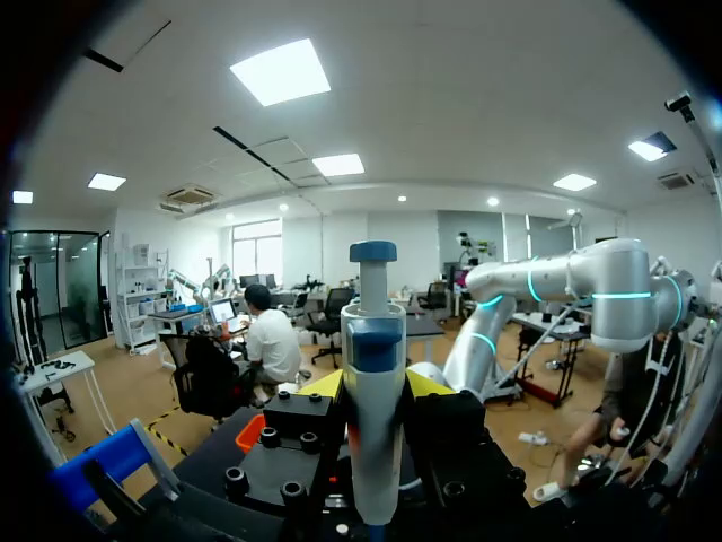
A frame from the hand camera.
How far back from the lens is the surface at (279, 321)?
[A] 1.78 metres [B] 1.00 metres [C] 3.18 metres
A
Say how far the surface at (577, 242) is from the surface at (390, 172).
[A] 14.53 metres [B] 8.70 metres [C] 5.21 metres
C
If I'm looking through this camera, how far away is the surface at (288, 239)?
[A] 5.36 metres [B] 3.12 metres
A
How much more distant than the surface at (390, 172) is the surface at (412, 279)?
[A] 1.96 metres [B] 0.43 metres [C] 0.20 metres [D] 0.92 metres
A
